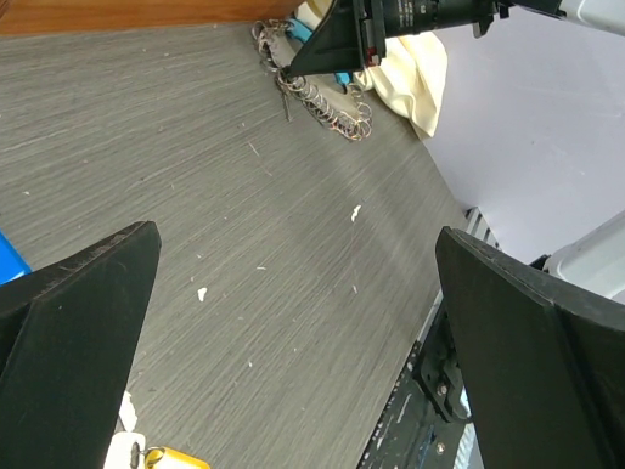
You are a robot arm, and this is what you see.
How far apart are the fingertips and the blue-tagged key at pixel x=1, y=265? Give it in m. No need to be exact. 0.19 metres, roughly.
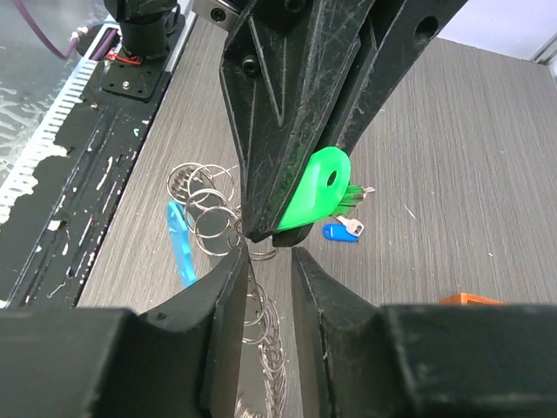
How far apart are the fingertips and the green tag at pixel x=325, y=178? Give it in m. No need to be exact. 0.06 metres, roughly.
